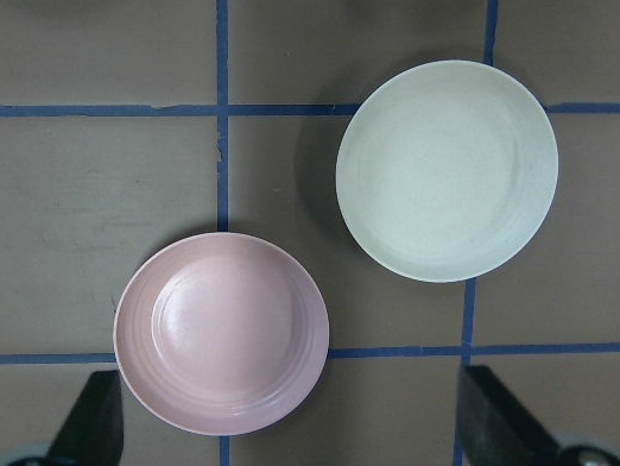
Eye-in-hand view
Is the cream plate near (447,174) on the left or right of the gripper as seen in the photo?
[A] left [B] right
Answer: [B] right
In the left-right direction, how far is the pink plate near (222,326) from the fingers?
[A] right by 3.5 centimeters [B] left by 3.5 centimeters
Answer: [B] left by 3.5 centimeters
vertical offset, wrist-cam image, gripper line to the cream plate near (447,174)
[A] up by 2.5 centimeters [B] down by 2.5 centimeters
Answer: [A] up by 2.5 centimeters
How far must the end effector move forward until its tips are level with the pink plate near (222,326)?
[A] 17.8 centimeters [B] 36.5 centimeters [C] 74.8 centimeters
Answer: [B] 36.5 centimeters
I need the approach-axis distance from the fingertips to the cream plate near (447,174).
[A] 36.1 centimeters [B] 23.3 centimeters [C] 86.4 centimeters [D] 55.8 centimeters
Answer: [A] 36.1 centimeters
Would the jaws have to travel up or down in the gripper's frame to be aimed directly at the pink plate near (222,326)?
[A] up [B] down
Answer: [B] down
